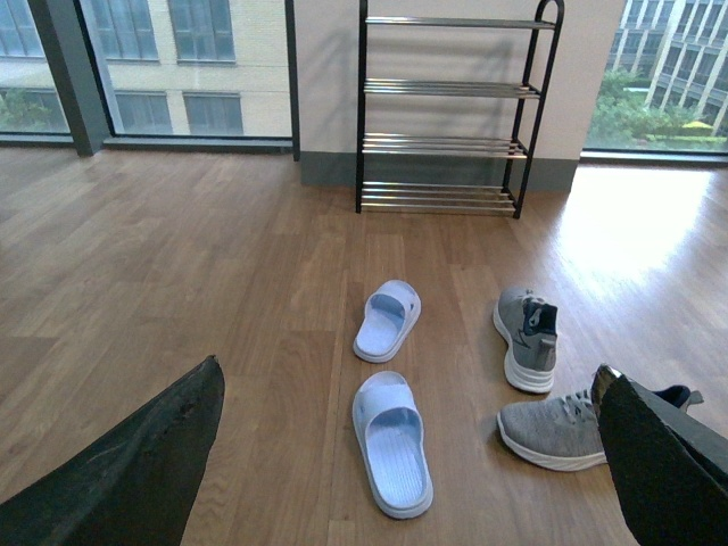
which farther pixel <344, 80> vs pixel <458, 488> ... pixel <344, 80>
pixel <141, 311> depth (cm) ... 95
depth to pixel <555, 239> (cm) ... 127
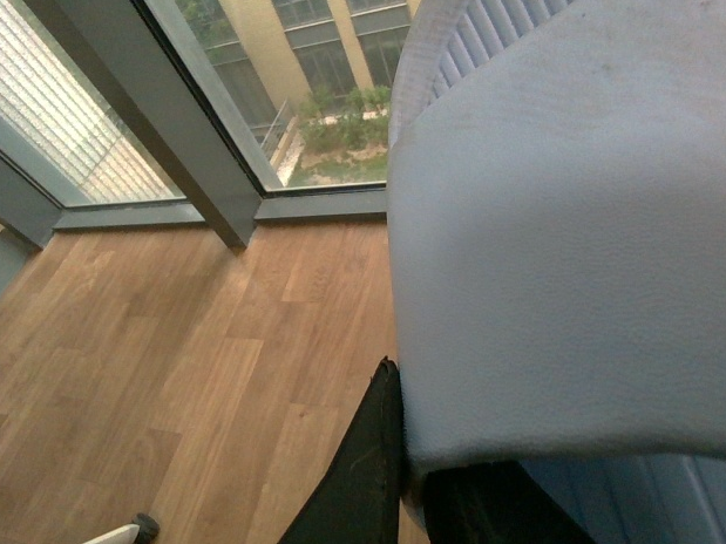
which farther pixel <224, 308> vs pixel <625, 7> ... pixel <224, 308>
pixel <246, 364> depth (cm) ... 102
depth to pixel <656, 47> (cm) ... 7
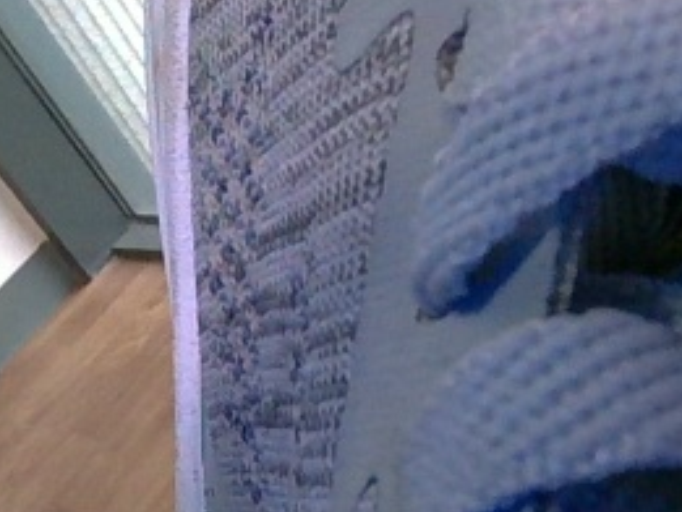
which farther pixel <43, 437> vs pixel <293, 218> ... pixel <43, 437>
pixel <568, 343> depth (cm) ... 6
depth to pixel <275, 6> (cm) ... 10
